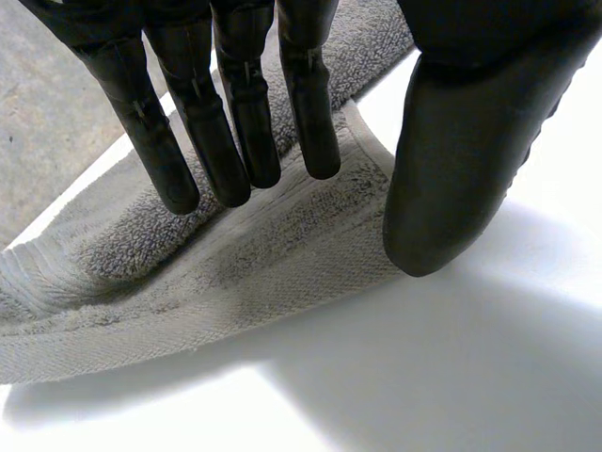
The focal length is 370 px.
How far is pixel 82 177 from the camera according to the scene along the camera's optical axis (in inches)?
23.37

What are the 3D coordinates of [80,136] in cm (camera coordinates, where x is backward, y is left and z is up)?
(-59.7, 36.1, 15.2)

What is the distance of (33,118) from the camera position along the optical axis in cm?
55.6

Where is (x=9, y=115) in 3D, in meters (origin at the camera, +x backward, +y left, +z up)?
(-0.539, 0.430, 0.168)

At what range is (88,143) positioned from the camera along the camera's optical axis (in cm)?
60.6

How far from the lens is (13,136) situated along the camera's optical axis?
54.6cm

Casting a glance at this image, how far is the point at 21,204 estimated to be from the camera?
0.568 m

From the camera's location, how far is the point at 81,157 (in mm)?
604

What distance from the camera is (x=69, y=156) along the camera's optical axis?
59.4cm

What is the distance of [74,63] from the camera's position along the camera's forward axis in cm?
57.4

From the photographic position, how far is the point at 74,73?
0.577 meters

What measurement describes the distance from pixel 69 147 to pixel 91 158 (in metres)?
0.036

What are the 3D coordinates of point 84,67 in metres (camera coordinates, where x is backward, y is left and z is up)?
(-0.582, 0.346, 0.257)
